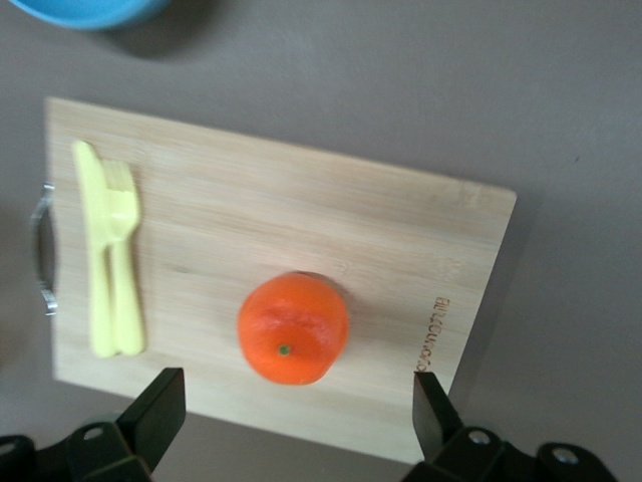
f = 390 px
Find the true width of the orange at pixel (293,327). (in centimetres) The orange at pixel (293,327): about 7.2 centimetres.
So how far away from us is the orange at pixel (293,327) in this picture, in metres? About 0.244 metres.
